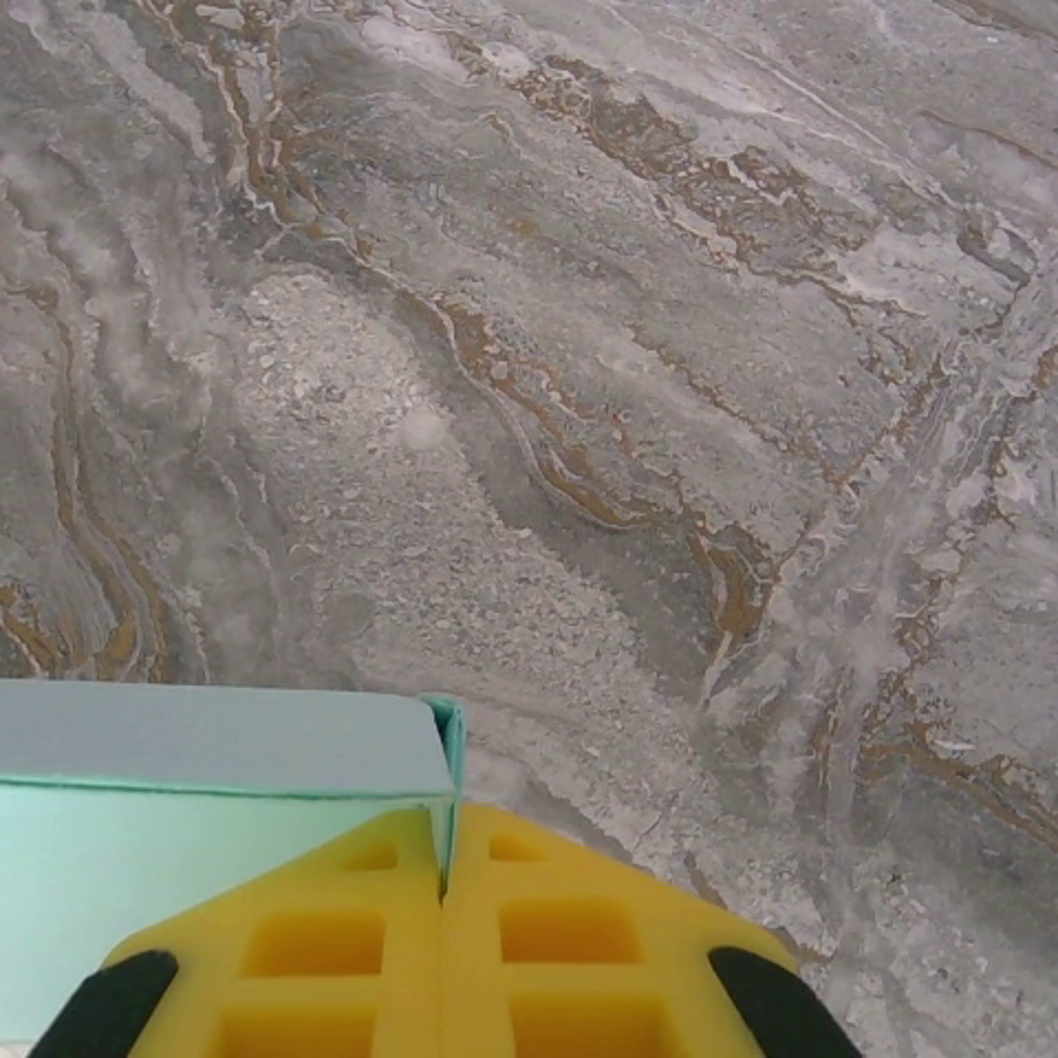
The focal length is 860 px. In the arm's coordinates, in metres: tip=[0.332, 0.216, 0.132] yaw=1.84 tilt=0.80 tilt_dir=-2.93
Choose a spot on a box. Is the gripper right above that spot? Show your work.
Box: at (54, 739)
Where the gripper would land: (410, 853)
Gap right in the image: about -0.044 m
Gap up in the image: about 0.013 m
Image right, in the arm's axes = (cos(yaw), sin(yaw)) = (cos(1.84), sin(1.84)) = (-0.266, 0.964)
Image up, in the arm's axes = (-sin(yaw), cos(yaw)) = (-0.964, -0.266)
Move = gap right * image right + gap up * image up = -0.044 * (-0.266, 0.964) + 0.013 * (-0.964, -0.266) = (-0.001, -0.046) m
Goal = tip + move = (0.332, 0.216) + (-0.001, -0.046) = (0.331, 0.170) m
Distance to move = sqrt((-0.001)^2 + (-0.046)^2) = 0.046 m
Lined up (within 0.02 m)? 0.046 >= 0.02, so no
